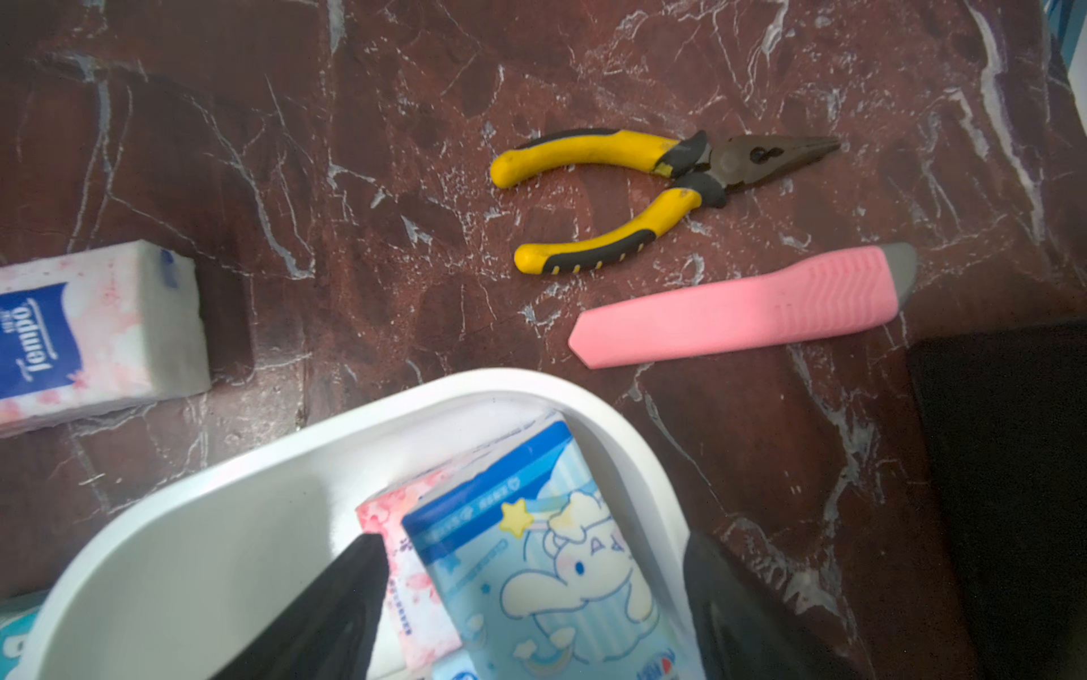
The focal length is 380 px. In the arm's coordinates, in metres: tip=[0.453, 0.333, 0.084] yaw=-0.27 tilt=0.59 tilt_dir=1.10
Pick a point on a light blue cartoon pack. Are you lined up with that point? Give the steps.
Light blue cartoon pack: at (547, 553)
Where the gripper would land: (532, 540)
Gap right in the image ≈ 0.004 m
Gap up in the image ≈ -0.003 m
Image right, in the arm's axes = (cos(yaw), sin(yaw)) = (cos(-0.27), sin(-0.27)) = (0.964, -0.267)
Image up, in the arm's axes = (-sin(yaw), cos(yaw)) = (0.267, 0.964)
Move = gap right × image right + gap up × image up = 0.004 × (0.964, -0.267) + (-0.003) × (0.267, 0.964) = (0.003, -0.004) m
Target = tip + move = (0.453, 0.333) + (0.003, -0.004) = (0.456, 0.329) m
Distance to move = √(0.003² + (-0.004)²) = 0.005 m
Lined up (within 0.02 m)? 0.005 < 0.02, so yes
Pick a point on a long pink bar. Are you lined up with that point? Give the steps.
Long pink bar: at (742, 307)
Where the gripper would land: (532, 540)
Gap right in the image ≈ 0.095 m
Gap up in the image ≈ 0.071 m
Image right, in the arm's axes = (cos(yaw), sin(yaw)) = (cos(-0.27), sin(-0.27)) = (0.964, -0.267)
Image up, in the arm's axes = (-sin(yaw), cos(yaw)) = (0.267, 0.964)
Move = gap right × image right + gap up × image up = 0.095 × (0.964, -0.267) + 0.071 × (0.267, 0.964) = (0.111, 0.043) m
Target = tip + move = (0.453, 0.333) + (0.111, 0.043) = (0.564, 0.376) m
Distance to move = √(0.111² + 0.043²) = 0.119 m
Lined up (within 0.02 m)? 0.119 ≥ 0.02, so no
